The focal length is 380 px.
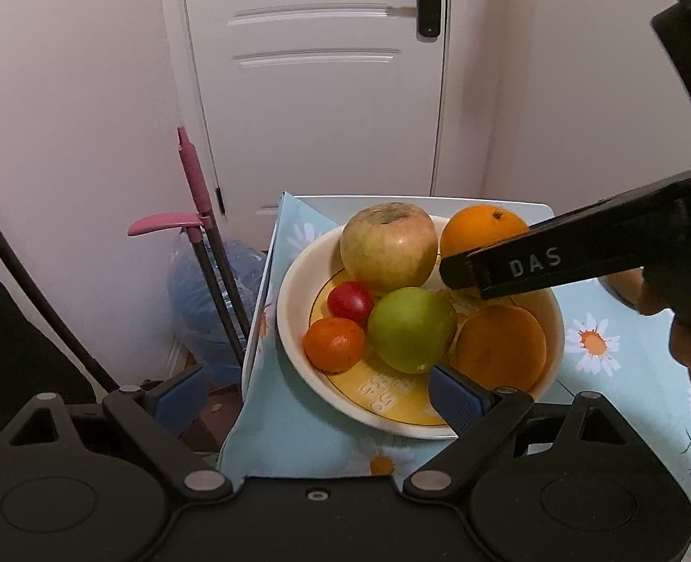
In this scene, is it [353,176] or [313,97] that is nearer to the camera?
[313,97]

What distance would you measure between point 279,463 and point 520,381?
0.148 metres

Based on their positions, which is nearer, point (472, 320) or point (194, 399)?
point (194, 399)

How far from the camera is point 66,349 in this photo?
583mm

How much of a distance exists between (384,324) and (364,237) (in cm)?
6.7

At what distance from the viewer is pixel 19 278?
27.8 centimetres

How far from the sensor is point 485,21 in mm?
891

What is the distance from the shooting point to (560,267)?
114 millimetres

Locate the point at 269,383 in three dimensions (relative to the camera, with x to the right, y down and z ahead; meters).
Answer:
(-0.046, 0.062, 0.224)

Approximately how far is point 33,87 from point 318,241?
0.604m

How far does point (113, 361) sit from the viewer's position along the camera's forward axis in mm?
756

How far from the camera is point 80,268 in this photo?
638mm

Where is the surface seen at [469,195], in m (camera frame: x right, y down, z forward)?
(0.456, -0.310, 1.334)

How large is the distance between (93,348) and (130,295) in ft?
0.652

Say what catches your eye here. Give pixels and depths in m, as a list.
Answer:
- fruit bowl (295, 287): 0.271 m
- desk (632, 369): 0.246 m

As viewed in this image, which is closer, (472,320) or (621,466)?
(621,466)

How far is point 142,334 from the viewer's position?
2.936ft

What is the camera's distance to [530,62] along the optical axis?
81.3cm
